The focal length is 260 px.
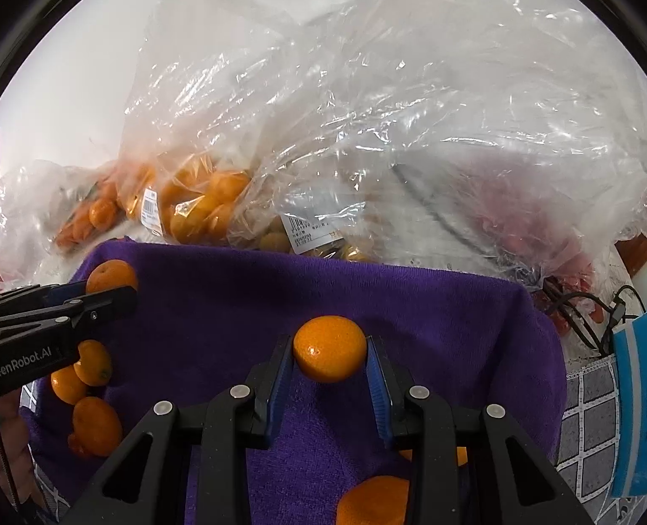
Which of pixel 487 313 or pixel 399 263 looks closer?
pixel 487 313

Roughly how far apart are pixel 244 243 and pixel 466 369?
15.5 centimetres

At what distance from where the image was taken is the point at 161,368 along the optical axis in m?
0.14

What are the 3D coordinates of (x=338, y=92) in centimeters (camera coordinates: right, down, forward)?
(0.8, -9.5, 12.2)

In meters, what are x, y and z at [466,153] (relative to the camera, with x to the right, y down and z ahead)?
(0.063, -0.050, 0.095)

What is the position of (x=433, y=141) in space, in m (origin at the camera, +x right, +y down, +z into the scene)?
(0.049, -0.056, 0.101)

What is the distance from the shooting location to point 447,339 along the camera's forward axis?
0.13 metres

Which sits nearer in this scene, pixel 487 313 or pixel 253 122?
pixel 487 313

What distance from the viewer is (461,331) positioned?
0.13m

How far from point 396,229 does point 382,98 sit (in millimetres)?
76

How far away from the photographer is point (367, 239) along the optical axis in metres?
0.16

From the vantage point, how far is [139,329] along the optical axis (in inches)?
5.94

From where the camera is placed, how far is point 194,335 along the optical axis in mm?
149

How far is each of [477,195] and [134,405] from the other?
23.9 cm

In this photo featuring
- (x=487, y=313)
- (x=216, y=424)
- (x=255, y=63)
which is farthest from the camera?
(x=255, y=63)

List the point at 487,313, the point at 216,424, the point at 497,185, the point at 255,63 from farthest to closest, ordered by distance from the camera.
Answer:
the point at 255,63
the point at 487,313
the point at 497,185
the point at 216,424

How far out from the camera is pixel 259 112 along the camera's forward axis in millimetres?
162

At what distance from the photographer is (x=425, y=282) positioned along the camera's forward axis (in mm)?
130

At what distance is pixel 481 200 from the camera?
0.360 ft

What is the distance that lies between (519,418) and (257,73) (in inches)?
10.71

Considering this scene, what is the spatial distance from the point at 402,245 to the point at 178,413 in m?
0.14

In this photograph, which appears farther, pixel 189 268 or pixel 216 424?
pixel 189 268

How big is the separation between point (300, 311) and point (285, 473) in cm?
9.4
